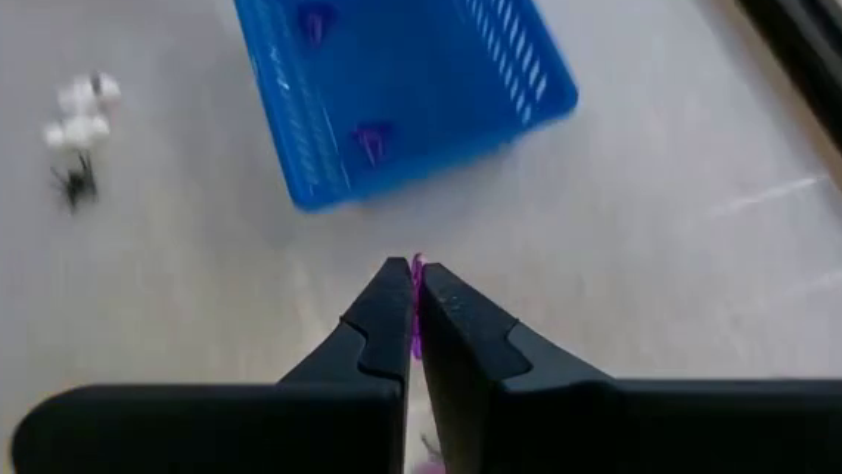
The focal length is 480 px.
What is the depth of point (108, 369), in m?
0.247
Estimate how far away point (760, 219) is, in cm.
20.4
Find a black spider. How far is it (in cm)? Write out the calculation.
Position in the image: (77, 186)
Edge pixels: (60, 192), (93, 174)
Size in pixels = √((93 − 60)² + (192 − 174)²) = 38 px
Physical size ≈ 2.3 cm
Depth = focal length × physical size ÷ size in pixels = 480 × 2.3 ÷ 38 = 29.1 cm
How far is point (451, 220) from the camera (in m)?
0.230
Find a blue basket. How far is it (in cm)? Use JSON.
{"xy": [407, 65], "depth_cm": 24.9}
